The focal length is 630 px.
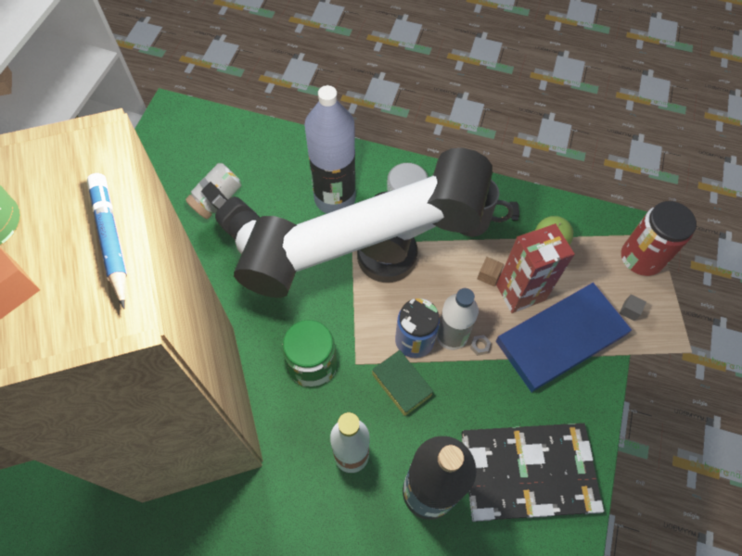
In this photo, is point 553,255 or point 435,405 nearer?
point 553,255

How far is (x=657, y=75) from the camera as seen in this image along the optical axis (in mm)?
2476

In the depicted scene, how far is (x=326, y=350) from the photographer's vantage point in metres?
1.053

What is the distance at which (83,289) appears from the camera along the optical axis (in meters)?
0.566

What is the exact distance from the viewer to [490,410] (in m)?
1.131

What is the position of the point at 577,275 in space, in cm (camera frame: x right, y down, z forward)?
(40.8, -0.5, 125.0)

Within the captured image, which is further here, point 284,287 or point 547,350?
point 547,350

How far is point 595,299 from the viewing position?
1.195m

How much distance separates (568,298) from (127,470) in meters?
0.810

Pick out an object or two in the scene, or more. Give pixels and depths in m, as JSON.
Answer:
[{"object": "cube", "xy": [490, 271], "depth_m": 1.212}, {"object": "box", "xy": [562, 336], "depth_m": 1.161}]

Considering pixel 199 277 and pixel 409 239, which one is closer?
pixel 199 277

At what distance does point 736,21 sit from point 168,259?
2.796 m

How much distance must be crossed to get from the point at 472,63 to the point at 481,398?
5.679 ft

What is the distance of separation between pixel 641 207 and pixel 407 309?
57.28 inches

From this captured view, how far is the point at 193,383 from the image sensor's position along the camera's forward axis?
648 millimetres

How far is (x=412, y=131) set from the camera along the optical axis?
234.1 centimetres

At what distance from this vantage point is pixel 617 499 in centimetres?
177.3

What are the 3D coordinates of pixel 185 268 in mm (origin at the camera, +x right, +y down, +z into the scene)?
(-229, -12, 784)
